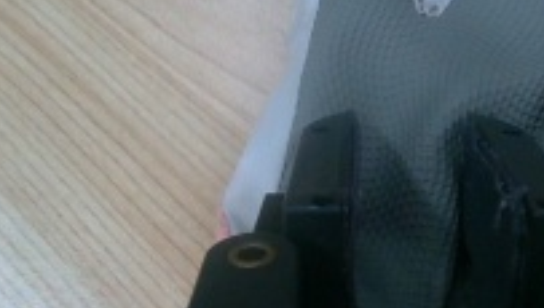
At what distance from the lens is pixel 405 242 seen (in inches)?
3.52

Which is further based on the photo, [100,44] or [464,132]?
[100,44]

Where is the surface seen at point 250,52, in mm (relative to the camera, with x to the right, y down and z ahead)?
(-5, -25, 141)

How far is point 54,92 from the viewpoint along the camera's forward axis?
0.464 feet

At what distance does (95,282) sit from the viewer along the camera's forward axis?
127mm

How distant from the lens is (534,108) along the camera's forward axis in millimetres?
93

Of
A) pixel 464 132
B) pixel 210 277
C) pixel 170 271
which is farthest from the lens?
pixel 170 271

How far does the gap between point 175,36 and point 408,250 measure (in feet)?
0.272

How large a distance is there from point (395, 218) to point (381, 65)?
0.025m

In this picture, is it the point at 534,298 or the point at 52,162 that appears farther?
the point at 52,162

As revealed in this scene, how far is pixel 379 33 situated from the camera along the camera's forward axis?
0.312 feet

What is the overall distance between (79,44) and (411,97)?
0.286ft

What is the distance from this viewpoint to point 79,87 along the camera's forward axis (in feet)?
0.465

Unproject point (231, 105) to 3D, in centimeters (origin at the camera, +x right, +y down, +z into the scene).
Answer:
(-0.9, -1.1, 13.7)

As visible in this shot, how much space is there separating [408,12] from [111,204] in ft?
0.250

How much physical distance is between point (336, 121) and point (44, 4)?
9.3 centimetres

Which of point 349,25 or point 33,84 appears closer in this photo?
point 349,25

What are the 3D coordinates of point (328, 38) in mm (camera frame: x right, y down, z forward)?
(9, -19, 96)

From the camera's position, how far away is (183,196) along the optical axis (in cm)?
13.1

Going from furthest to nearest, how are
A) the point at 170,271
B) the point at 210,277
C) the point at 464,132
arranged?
the point at 170,271 > the point at 464,132 > the point at 210,277

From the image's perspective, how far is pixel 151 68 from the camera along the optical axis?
0.142 m

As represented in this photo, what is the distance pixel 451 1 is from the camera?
0.322 ft
